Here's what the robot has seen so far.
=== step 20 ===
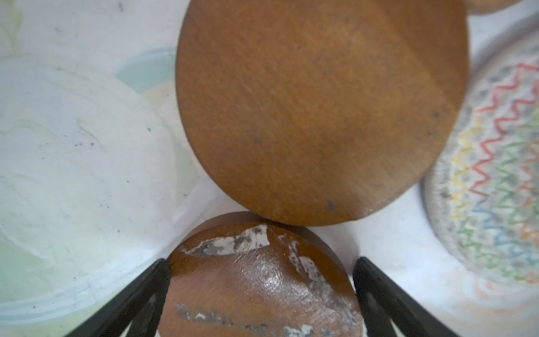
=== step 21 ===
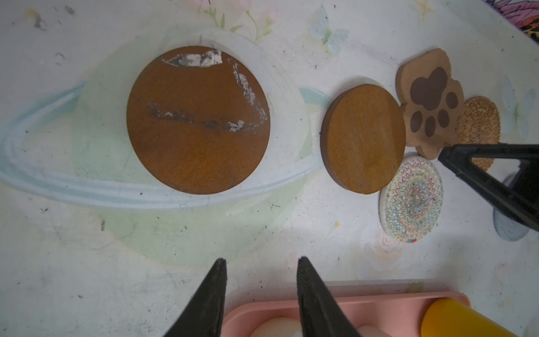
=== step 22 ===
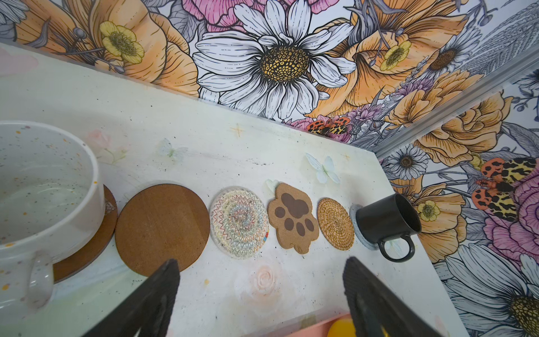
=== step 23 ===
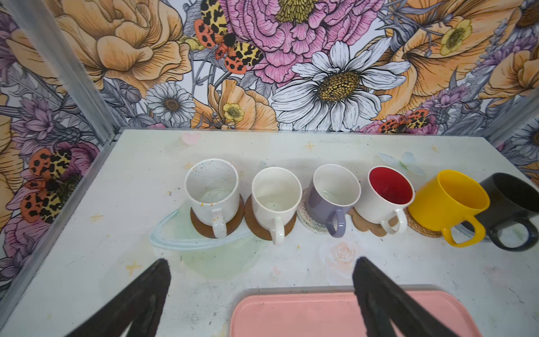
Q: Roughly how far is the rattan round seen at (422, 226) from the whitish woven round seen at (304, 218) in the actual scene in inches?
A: 9.7 in.
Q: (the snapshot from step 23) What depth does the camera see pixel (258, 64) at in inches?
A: 17.8 in.
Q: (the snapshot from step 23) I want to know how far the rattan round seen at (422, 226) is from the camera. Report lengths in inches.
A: 15.4 in.
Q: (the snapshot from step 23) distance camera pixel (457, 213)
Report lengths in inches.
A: 13.0 in.
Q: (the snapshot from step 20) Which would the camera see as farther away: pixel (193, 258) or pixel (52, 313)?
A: Pixel (52, 313).
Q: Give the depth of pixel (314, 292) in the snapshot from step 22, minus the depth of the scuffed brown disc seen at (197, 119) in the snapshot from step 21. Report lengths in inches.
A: 6.5 in.
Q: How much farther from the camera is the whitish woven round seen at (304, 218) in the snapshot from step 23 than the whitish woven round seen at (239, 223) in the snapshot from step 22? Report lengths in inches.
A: 3.7 in.
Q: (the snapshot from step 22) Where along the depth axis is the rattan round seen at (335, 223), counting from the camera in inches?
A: 16.4 in.
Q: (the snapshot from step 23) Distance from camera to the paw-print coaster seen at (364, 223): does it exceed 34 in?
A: No.
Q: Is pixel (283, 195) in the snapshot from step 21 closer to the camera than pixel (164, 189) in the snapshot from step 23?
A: Yes.
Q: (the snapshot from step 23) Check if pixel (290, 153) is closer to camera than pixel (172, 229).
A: No.
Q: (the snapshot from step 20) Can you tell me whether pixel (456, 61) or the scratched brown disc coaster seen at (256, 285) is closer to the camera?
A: Pixel (456, 61).
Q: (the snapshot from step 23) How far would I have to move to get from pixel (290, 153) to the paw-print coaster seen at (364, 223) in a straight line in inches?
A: 9.2 in.
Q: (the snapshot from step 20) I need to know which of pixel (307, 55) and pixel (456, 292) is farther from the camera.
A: Pixel (456, 292).
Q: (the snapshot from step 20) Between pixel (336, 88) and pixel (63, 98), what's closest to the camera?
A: Pixel (336, 88).
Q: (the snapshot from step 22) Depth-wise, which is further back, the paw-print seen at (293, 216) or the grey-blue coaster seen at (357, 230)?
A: The grey-blue coaster.
